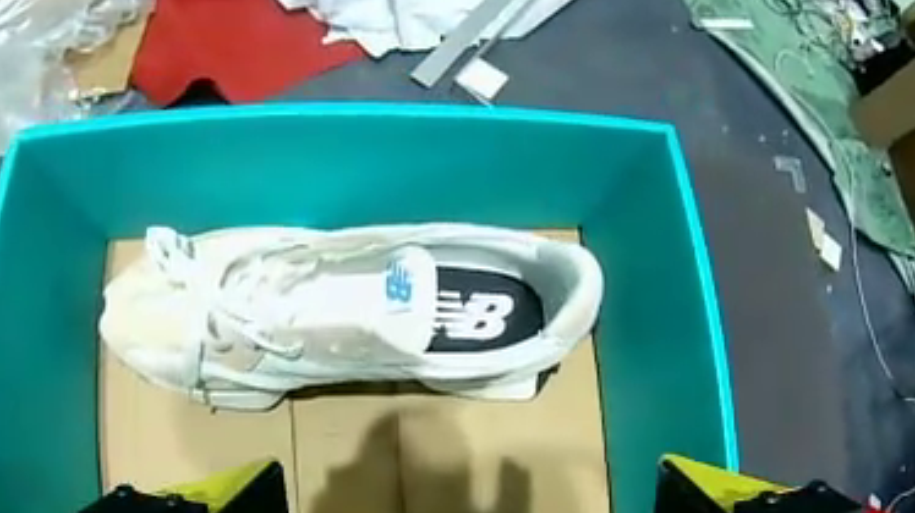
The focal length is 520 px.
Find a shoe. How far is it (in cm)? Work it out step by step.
Position in the image: (351, 309)
Opposite edges: (349, 227), (352, 381)
Apparent size = √((352 − 349)² + (381 − 227)²) = 154 px
Physical size ≈ 7.6 cm
Depth = focal length × physical size / apparent size = 520 × 7.6 / 154 = 25.7 cm
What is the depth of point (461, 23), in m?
1.362
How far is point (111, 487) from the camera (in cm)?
26.8
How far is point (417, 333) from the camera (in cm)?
23.2
